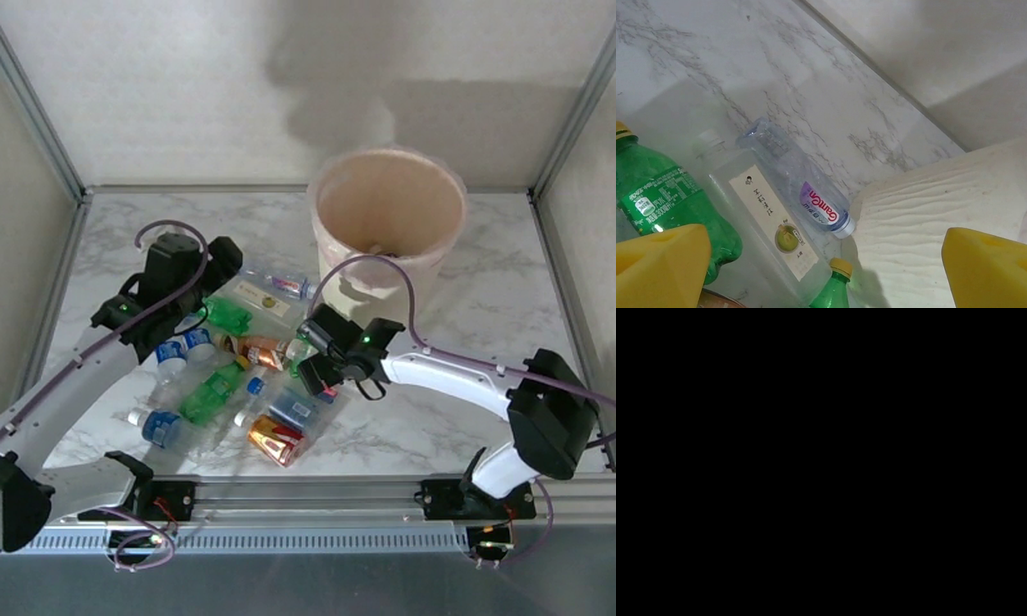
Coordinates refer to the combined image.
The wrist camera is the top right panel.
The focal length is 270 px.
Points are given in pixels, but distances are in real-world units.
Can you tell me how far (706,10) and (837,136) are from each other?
0.248m

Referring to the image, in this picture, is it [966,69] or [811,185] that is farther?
[966,69]

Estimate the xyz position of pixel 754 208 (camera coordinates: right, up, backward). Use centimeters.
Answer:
(-6.5, -5.2, -26.3)

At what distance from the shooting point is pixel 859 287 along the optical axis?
35.1cm

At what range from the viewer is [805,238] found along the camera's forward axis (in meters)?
0.290

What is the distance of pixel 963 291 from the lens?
0.267 feet

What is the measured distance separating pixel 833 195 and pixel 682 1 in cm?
30.1

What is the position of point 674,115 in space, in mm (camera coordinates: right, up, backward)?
(-160, 41, -295)

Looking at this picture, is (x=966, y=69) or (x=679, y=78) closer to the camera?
(x=679, y=78)

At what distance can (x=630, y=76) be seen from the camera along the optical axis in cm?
27.9

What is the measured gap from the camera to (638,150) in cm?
23.3

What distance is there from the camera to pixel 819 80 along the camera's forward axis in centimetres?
43.9

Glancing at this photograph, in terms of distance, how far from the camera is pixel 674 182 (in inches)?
8.90

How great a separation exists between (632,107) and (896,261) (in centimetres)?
31.8

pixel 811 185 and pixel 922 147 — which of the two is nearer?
pixel 811 185

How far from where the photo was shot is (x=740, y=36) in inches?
14.58

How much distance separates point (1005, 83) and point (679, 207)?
0.591 m

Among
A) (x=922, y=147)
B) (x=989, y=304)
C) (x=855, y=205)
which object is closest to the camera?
(x=989, y=304)

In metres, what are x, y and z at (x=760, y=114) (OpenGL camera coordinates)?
(-0.080, 0.052, -0.359)

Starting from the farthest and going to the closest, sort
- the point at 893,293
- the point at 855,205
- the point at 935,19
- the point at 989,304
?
the point at 935,19 > the point at 855,205 > the point at 893,293 > the point at 989,304

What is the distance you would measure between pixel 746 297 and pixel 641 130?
0.675 feet

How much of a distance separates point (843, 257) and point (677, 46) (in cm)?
33.6

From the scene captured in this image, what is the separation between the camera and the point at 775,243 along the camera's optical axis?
26.7 cm
